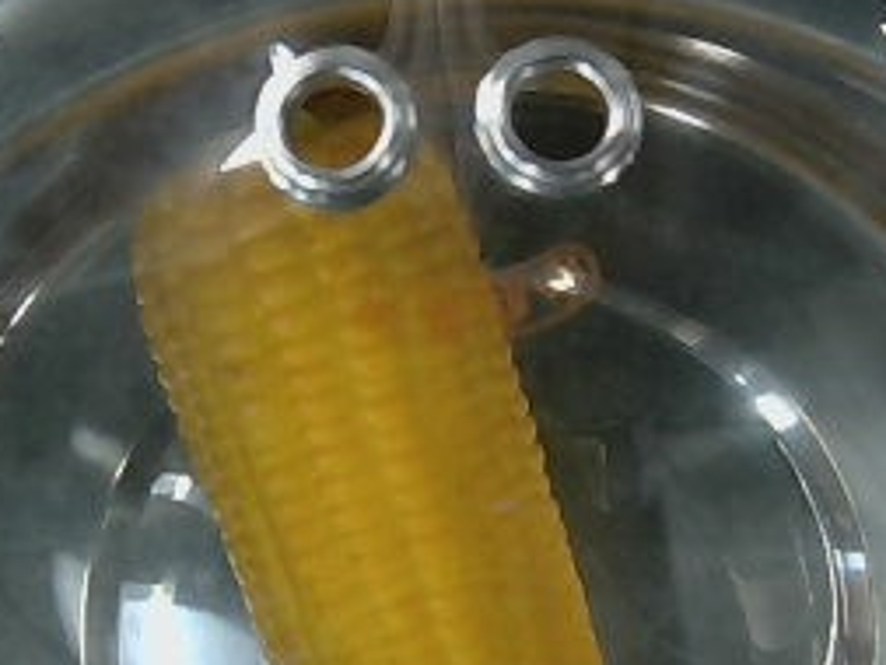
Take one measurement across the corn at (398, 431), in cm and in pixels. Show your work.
Actual size: about 4.8 cm
Opposite edges: (201, 486), (525, 396)
Apparent size = sqrt((525 - 201)^2 + (486 - 396)^2) = 336 px
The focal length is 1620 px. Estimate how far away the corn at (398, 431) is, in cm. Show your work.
Distance = focal length * actual size / apparent size = 1620 * 4.8 / 336 = 23.1 cm
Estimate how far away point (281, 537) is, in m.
0.224
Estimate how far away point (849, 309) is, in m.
0.257
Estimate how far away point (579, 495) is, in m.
0.280
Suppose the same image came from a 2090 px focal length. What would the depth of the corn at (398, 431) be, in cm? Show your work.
Distance = focal length * actual size / apparent size = 2090 * 4.8 / 336 = 29.9 cm
